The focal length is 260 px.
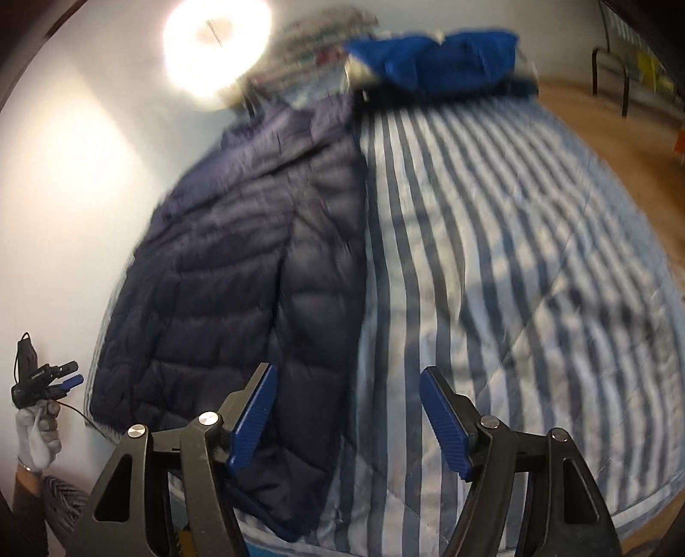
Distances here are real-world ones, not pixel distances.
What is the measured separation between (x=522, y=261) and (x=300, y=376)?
176 millimetres

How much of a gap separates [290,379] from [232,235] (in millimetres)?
186

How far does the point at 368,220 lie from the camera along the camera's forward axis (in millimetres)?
236

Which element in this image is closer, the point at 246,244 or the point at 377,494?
the point at 377,494

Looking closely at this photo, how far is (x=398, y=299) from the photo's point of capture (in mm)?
188

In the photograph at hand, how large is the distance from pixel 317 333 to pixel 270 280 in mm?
73

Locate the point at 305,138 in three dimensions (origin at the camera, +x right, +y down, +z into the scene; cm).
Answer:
(-5.9, -23.0, 34.7)

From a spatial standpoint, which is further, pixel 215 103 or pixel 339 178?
pixel 215 103

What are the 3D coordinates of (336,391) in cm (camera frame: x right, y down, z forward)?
(-0.5, 6.5, 16.2)

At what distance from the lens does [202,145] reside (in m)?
0.743

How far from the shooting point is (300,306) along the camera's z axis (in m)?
0.196

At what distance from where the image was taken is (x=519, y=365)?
12.7 centimetres

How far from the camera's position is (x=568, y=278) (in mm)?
133

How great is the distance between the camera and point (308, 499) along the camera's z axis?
13.1 cm

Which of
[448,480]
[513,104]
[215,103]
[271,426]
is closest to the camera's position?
[448,480]

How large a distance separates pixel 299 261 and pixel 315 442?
14.0cm

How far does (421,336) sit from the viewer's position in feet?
0.553

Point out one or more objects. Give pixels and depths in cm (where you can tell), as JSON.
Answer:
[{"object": "blue garment", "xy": [436, 59]}, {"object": "metal rack", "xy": [626, 89]}, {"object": "lit ring light", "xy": [215, 43]}, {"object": "bed", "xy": [492, 266], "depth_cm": 16.6}]
